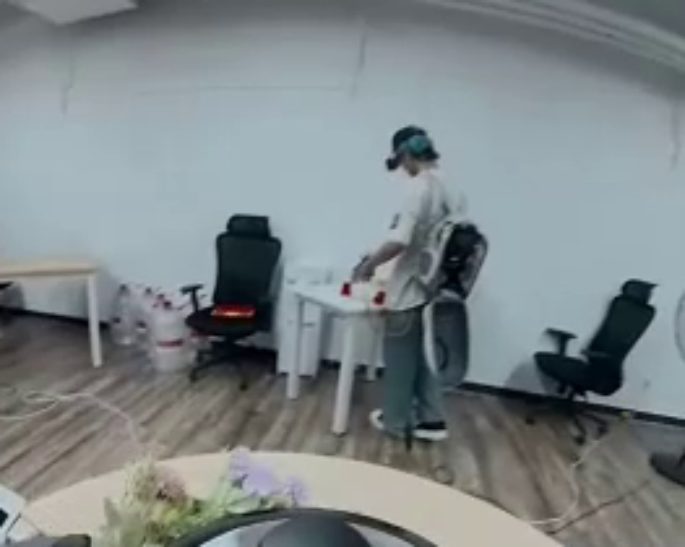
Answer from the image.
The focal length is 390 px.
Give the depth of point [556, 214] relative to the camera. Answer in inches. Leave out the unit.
113.8

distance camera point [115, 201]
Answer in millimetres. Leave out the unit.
3388

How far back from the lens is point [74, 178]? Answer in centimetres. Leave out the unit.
342.6

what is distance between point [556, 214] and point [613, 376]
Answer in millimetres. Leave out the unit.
1262

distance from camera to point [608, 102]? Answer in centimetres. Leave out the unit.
277.0

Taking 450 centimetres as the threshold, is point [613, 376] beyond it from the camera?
No.

